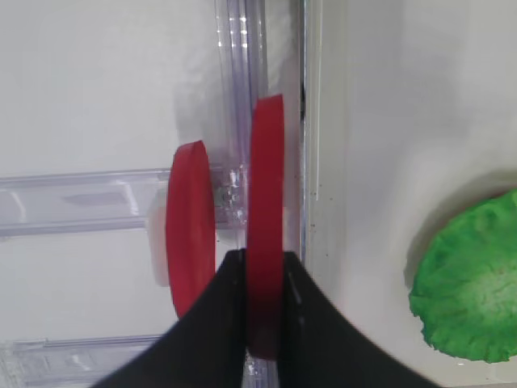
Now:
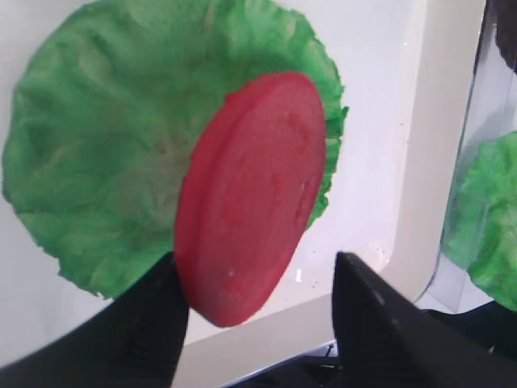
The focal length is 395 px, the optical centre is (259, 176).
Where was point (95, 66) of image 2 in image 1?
[483, 227]
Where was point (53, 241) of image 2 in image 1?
[424, 312]
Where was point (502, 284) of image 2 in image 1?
out of view
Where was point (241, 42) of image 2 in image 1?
out of view
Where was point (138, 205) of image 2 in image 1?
[474, 300]
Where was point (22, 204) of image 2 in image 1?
[418, 290]
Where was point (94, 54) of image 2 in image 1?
[485, 221]
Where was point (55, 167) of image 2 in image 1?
[440, 274]
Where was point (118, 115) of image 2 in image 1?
[484, 252]
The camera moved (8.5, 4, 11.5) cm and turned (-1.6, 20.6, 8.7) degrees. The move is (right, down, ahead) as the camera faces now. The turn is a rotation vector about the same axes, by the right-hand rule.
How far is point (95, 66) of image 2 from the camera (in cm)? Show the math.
Same point in image 1: (483, 227)
Lens distortion: small
Corrected for the turn = (483, 227) rotated by (1.6, -20.6, -8.7) degrees = (325, 190)
Disparity in x = 325 - 95 = 230 px
Pixels from centre = 325 - 259 = 66 px
Depth = (focal length * move right - pixels from centre * move ahead) / disparity = (395 * 8.5 - 66 * 11.5) / 230 = (3357.5 - 759) / 230 = 2598.5 / 230 = 11.3 cm
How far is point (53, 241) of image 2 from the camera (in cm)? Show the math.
Same point in image 1: (424, 312)
Lens distortion: small
Corrected for the turn = (424, 312) rotated by (1.6, -20.6, -8.7) degrees = (289, 275)
Disparity in x = 289 - 53 = 236 px
Pixels from centre = 289 - 259 = 30 px
Depth = (focal length * move right - pixels from centre * move ahead) / disparity = (395 * 8.5 - 30 * 11.5) / 236 = (3357.5 - 345) / 236 = 3012.5 / 236 = 12.8 cm
